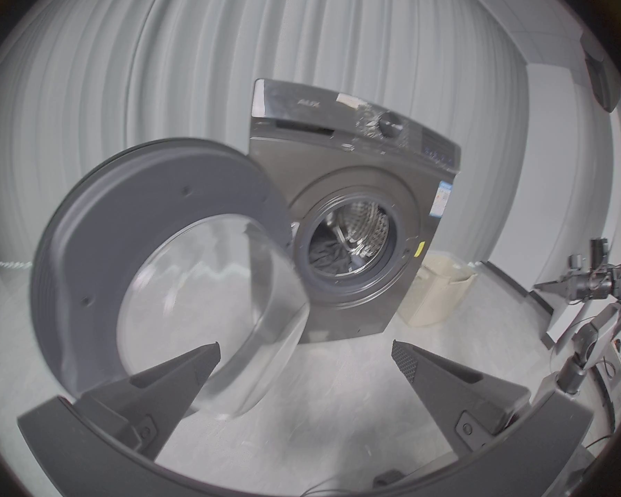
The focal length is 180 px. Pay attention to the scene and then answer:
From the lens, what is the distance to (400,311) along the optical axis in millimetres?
921

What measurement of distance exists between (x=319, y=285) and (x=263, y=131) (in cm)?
44.3

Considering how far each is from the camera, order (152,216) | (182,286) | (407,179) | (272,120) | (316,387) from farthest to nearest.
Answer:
(316,387)
(407,179)
(272,120)
(182,286)
(152,216)

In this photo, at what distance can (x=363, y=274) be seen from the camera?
0.64 meters

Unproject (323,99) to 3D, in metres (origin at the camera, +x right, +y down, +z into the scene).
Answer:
(0.030, -0.304, 0.305)

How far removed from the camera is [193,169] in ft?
0.47

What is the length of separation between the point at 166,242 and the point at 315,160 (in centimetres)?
32.6

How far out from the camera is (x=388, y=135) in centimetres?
35.0

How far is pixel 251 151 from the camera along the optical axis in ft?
1.09

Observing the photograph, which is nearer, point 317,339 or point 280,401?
point 280,401

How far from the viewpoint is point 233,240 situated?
230 millimetres

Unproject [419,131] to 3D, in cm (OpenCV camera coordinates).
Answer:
(28.1, -30.1, 37.4)

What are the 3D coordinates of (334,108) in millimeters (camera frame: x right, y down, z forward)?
(52, -288, 316)

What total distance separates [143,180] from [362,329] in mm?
827

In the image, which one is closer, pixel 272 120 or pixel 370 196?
pixel 272 120

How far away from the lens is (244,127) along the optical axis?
71.1 centimetres

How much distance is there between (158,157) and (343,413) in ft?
2.53

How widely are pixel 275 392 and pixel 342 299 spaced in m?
0.41

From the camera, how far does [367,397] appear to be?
0.53 metres

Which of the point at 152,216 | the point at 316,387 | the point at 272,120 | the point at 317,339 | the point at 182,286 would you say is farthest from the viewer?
the point at 317,339

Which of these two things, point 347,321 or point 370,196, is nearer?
point 370,196

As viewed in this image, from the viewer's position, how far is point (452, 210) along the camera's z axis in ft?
4.15

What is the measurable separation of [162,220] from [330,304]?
1.850ft
